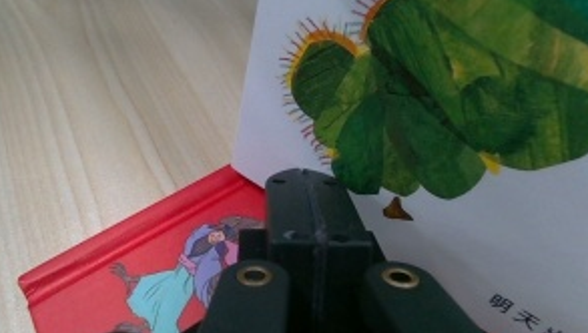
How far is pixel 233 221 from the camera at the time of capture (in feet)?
0.39

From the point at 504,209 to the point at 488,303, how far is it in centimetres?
1.9

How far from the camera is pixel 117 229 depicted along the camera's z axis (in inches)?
4.58

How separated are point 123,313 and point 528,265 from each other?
0.297 ft

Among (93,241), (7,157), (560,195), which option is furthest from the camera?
(7,157)

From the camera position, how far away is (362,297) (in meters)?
0.07

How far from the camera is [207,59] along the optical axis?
16.9 cm

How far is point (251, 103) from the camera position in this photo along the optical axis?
9.8cm

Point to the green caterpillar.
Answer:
(476, 61)

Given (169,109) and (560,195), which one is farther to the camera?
(169,109)

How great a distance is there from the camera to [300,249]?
2.82 inches

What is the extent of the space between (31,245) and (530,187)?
12.9 cm

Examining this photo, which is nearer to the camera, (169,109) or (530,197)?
(530,197)

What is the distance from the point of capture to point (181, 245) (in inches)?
4.47

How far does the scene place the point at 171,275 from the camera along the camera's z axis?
0.11 metres

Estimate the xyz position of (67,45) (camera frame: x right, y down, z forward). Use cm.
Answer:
(-9.5, -5.1, 17.5)

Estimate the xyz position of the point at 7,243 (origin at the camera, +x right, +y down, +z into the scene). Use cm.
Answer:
(-8.6, 2.3, 12.3)
